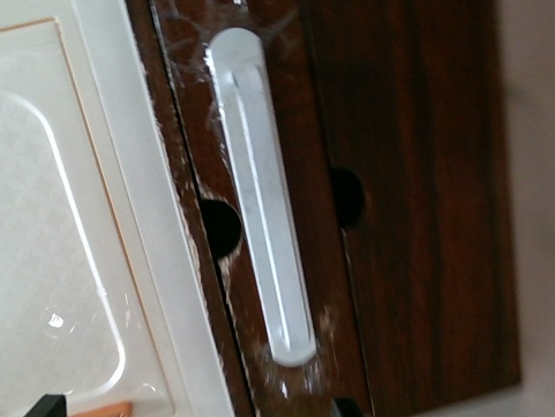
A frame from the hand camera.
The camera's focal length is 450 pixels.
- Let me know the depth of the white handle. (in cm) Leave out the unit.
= 23.7
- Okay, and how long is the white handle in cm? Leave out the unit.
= 20.7
